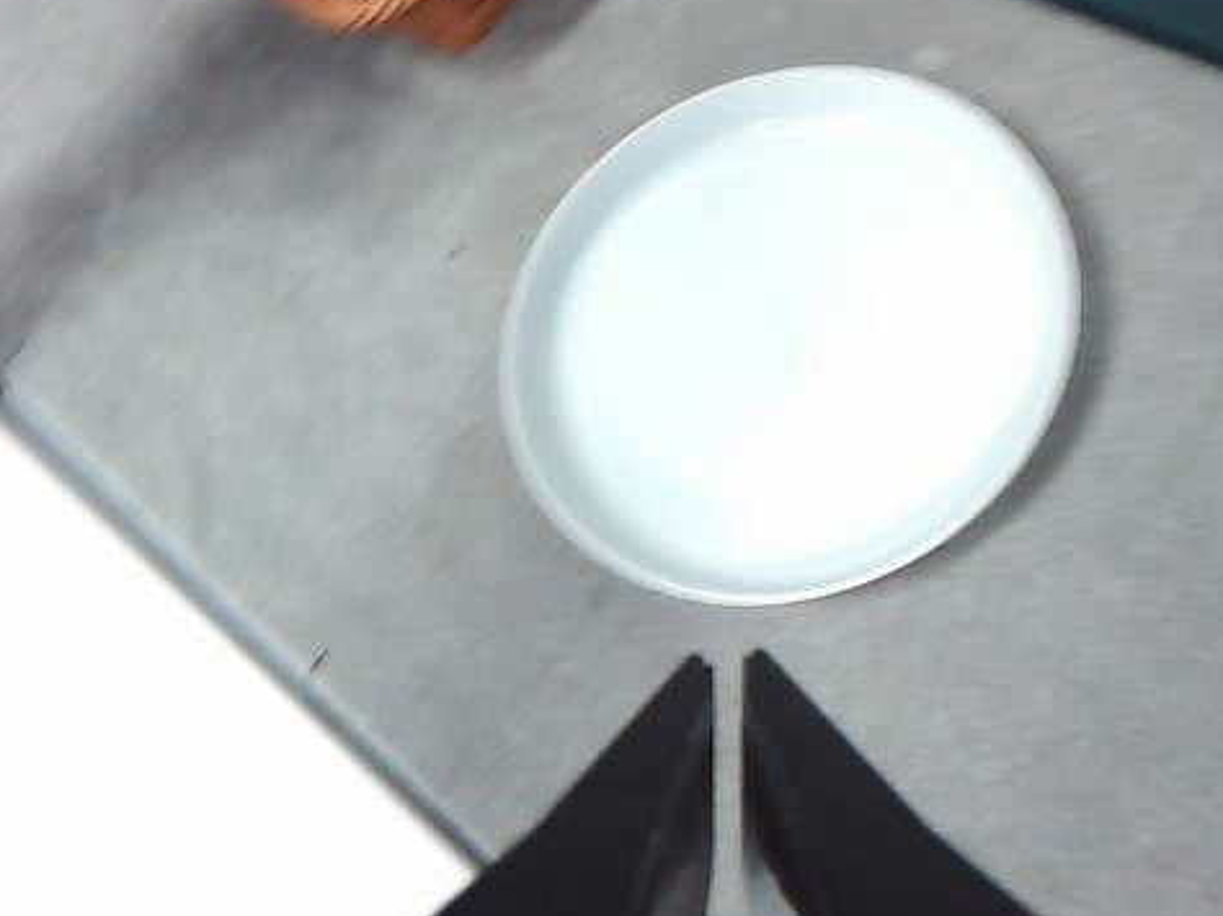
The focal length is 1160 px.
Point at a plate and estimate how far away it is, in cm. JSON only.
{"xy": [795, 313], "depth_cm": 38.1}
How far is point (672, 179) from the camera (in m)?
0.414
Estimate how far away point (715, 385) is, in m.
0.382
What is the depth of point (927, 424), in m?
0.353
